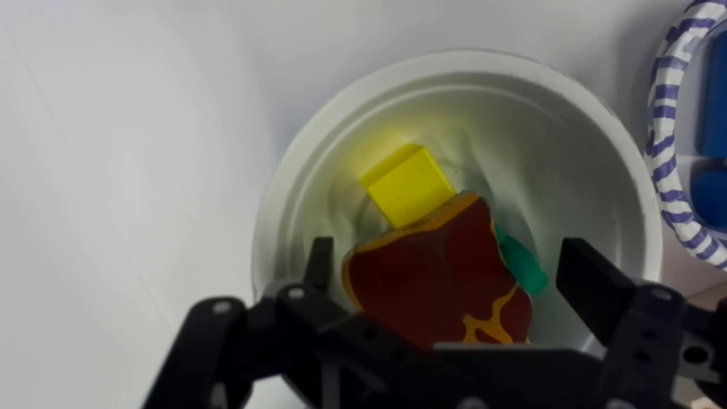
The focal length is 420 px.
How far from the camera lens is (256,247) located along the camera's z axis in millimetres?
148

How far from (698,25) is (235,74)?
206 mm

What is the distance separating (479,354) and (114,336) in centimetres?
19.2

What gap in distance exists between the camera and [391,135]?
0.582 feet

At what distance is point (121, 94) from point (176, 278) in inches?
3.57

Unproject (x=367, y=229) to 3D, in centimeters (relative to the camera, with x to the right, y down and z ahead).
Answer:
(0.0, 1.1, 19.9)

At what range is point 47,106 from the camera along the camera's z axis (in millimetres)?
191

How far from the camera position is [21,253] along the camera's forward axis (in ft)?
0.654

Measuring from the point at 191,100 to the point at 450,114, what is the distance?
12.0 cm

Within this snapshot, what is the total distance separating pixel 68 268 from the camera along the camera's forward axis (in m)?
0.202

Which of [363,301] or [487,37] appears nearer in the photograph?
[363,301]

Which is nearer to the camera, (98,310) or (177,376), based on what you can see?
(177,376)

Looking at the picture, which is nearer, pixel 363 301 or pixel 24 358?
pixel 363 301

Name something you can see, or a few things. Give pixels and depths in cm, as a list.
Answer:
- yellow block (408, 184): 18.3 cm
- white bowl (460, 62): 13.8 cm
- steak (437, 279): 16.9 cm
- patterned bowl (665, 124): 18.0 cm

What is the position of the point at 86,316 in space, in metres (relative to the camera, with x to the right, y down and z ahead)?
(-0.139, 0.054, 0.206)

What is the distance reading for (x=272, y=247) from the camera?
14.8 cm

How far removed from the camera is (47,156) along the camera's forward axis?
194mm

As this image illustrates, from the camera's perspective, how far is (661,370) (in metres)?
0.080
